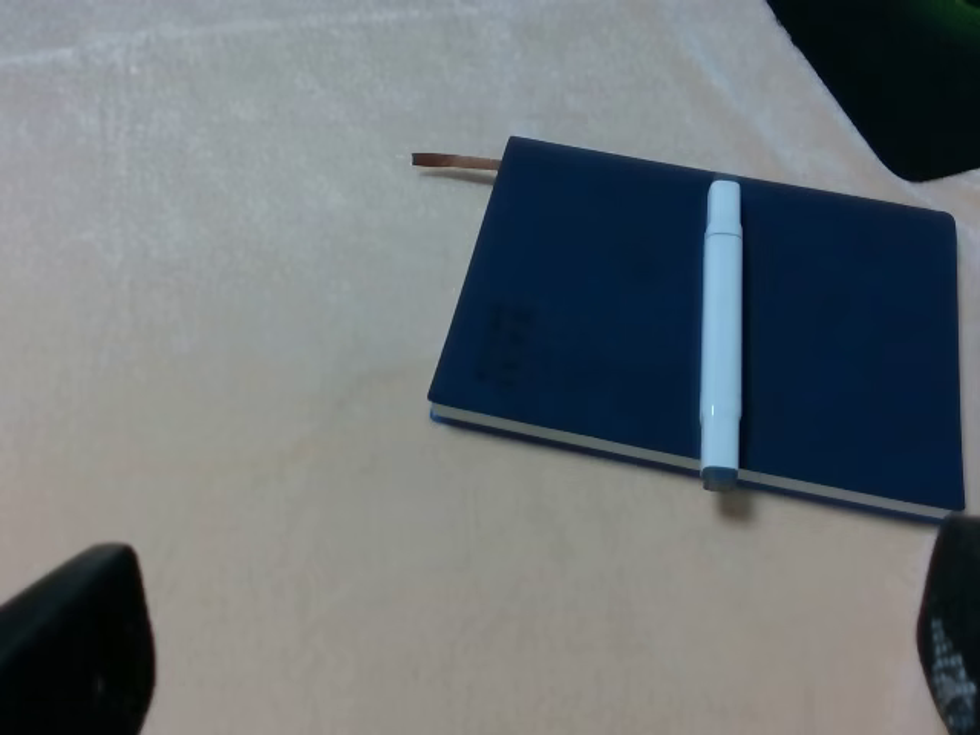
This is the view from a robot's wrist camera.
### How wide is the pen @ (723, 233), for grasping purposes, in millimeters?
16 mm

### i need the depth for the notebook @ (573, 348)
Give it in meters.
0.383 m

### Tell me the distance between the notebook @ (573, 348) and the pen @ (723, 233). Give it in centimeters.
8.4 cm

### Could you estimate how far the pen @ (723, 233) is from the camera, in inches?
15.8 in

